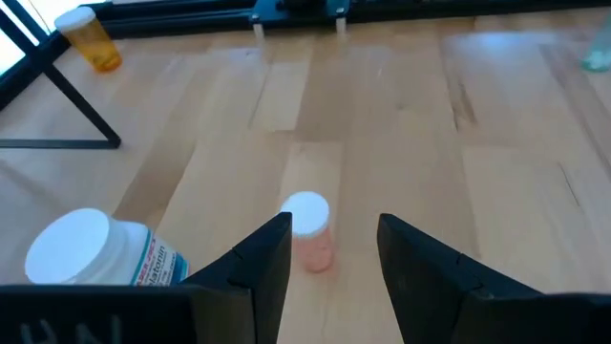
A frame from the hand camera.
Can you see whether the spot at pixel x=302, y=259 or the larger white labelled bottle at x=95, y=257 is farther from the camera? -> spot at pixel x=302, y=259
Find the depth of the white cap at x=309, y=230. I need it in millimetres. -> 160
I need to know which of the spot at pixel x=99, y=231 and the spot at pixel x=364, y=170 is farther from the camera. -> spot at pixel x=364, y=170
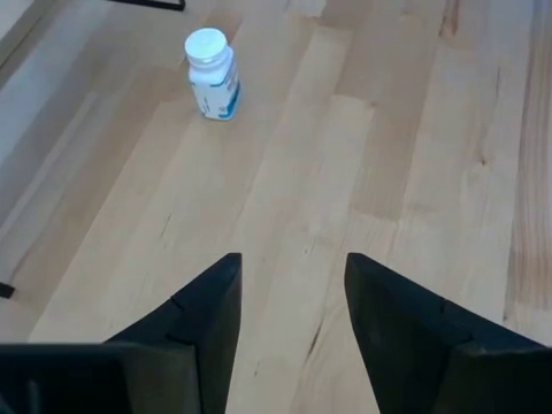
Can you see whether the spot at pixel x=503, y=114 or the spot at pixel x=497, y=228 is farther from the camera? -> spot at pixel x=503, y=114
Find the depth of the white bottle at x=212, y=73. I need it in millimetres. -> 350
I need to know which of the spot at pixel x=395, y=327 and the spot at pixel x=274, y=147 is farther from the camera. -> spot at pixel x=274, y=147
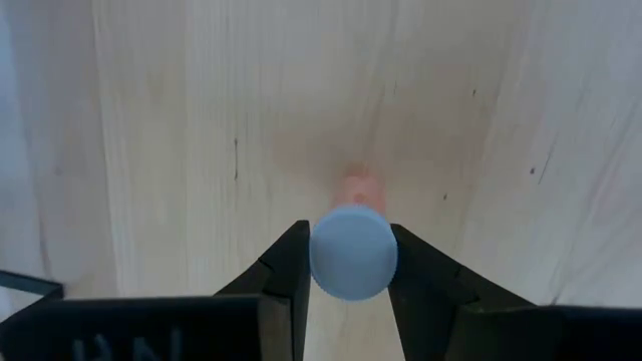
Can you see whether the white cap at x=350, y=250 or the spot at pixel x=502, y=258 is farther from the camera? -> spot at pixel x=502, y=258
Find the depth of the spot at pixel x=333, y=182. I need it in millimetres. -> 157
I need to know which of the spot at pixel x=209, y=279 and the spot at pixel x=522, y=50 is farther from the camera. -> spot at pixel x=209, y=279
